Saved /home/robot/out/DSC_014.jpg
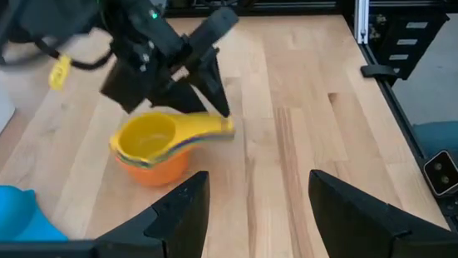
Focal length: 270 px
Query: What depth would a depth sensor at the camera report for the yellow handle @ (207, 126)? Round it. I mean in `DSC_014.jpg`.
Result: 32 cm.
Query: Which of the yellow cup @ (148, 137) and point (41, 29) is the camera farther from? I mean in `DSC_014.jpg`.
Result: The yellow cup @ (148, 137).
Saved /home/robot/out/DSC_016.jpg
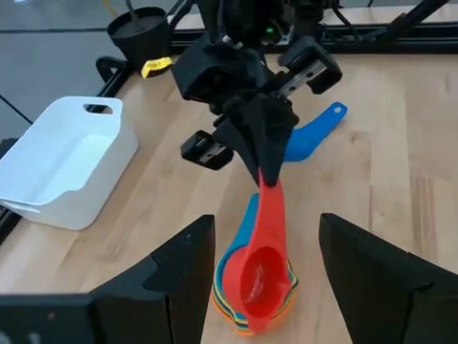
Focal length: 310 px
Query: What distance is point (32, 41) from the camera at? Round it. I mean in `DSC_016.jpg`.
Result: 315 cm.
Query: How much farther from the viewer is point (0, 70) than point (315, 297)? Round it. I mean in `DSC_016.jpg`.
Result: 255 cm.
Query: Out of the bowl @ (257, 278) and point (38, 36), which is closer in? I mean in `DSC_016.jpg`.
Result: The bowl @ (257, 278).
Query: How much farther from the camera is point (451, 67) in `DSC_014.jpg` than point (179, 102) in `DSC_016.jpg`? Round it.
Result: 124 cm.
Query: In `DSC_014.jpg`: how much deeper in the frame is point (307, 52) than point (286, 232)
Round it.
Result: 21 cm.
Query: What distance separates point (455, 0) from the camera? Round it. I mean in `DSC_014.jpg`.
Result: 57 cm.
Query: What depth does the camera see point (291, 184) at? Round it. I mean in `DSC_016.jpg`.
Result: 42 cm.
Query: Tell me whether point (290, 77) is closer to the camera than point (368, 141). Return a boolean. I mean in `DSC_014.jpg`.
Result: False
